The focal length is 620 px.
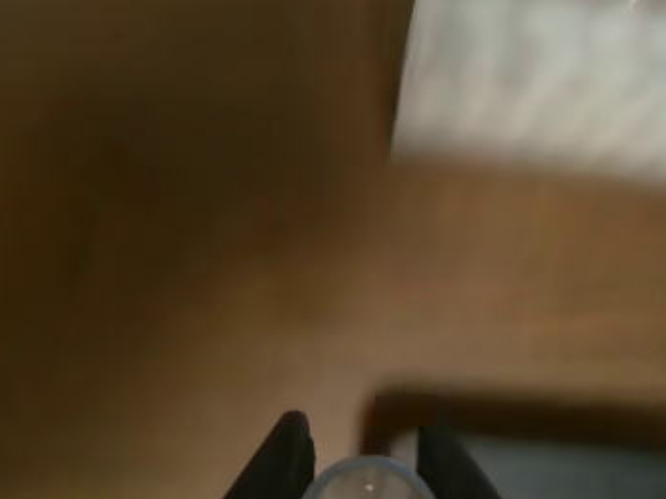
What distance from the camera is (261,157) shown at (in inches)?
13.55

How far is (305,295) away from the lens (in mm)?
331

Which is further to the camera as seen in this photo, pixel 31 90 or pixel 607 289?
pixel 31 90

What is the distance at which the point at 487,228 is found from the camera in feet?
1.103

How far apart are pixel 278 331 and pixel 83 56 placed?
193 millimetres

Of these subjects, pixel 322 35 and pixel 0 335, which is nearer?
pixel 0 335

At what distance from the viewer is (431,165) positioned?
1.124 ft

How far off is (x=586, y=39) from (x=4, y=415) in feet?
1.092

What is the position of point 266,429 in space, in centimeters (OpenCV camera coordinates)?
(-3.3, 9.1, 32.0)

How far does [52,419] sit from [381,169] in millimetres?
214

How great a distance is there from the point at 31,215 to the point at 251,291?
0.414 feet

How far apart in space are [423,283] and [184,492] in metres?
0.160

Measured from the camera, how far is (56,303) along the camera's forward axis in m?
0.332

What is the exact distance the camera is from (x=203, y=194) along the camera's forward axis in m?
0.341

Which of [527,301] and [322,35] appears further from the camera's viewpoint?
[322,35]

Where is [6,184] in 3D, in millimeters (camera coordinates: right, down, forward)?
(-177, -36, 343)

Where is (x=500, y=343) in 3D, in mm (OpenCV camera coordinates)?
(89, 49, 325)

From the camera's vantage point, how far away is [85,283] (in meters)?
0.334

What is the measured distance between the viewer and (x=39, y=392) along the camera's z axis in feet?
1.066

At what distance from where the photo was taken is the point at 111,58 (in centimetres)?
35.5

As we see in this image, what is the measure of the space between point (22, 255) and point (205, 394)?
0.405ft
